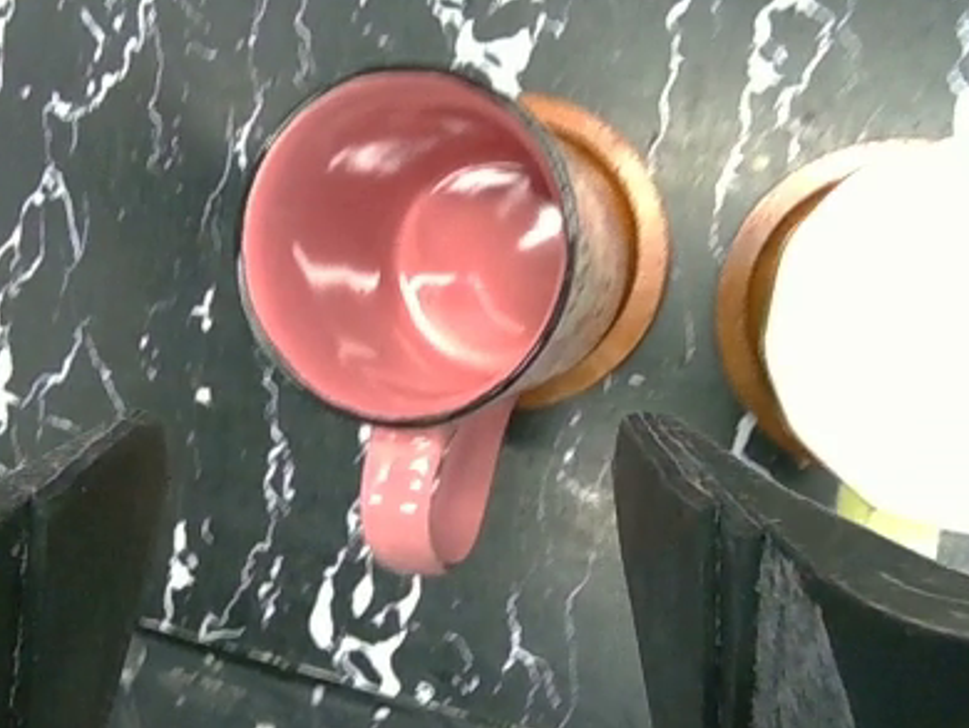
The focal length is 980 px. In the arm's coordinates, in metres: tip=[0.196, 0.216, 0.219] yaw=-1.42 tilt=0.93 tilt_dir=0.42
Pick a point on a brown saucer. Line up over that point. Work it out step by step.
Brown saucer: at (580, 130)
Going straight down, the gripper lands at: (513, 394)
Gap right in the picture: about -0.004 m
Gap up in the picture: about 0.082 m
Picture right, in the arm's axes = (cos(yaw), sin(yaw)) = (cos(-1.42), sin(-1.42)) = (0.150, -0.989)
Picture up, in the arm's axes = (-sin(yaw), cos(yaw)) = (0.989, 0.150)
Move = gap right * picture right + gap up * picture up = -0.004 * (0.150, -0.989) + 0.082 * (0.989, 0.150) = (0.080, 0.016) m
Target = tip + move = (0.196, 0.216) + (0.080, 0.016) = (0.276, 0.232) m
Length of the move = sqrt(0.080^2 + 0.016^2) = 0.082 m
Lined up already (within 0.02 m)? 0.082 >= 0.02, so no
